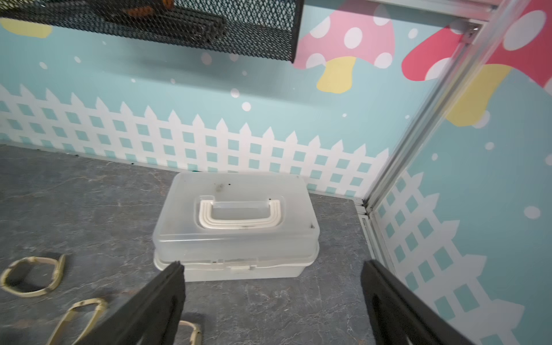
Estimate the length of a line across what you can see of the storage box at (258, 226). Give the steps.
True span ≈ 25.4 cm
Edges: (155, 226), (318, 226)
Span in pixels = 318 − 155 = 163 px
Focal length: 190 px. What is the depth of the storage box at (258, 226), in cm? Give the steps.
Depth = focal length × true span ÷ span in pixels = 190 × 25.4 ÷ 163 = 29.6 cm
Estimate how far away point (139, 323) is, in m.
0.07
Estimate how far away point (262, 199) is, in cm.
34.9
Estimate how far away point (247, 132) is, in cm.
51.1
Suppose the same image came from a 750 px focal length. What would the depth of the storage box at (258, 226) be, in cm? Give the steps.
Depth = focal length × true span ÷ span in pixels = 750 × 25.4 ÷ 163 = 116.9 cm
